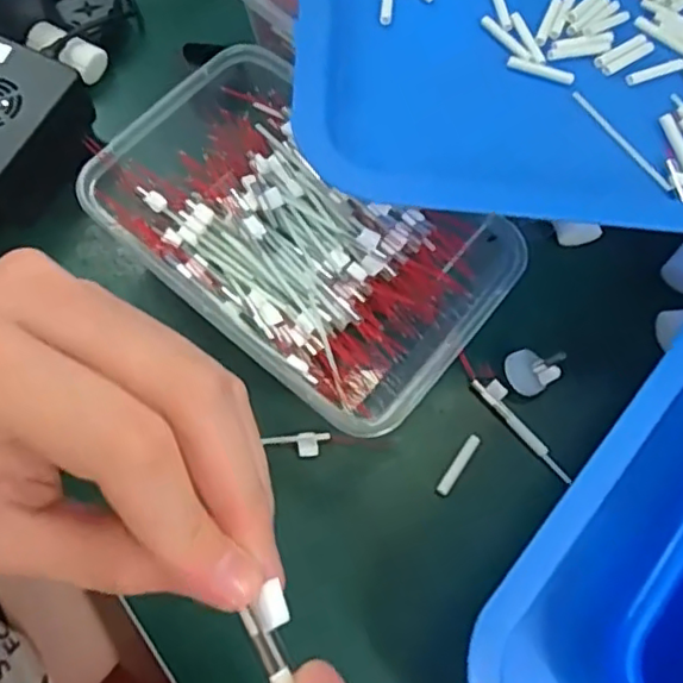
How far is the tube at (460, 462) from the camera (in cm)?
31.9
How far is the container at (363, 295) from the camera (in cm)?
33.0
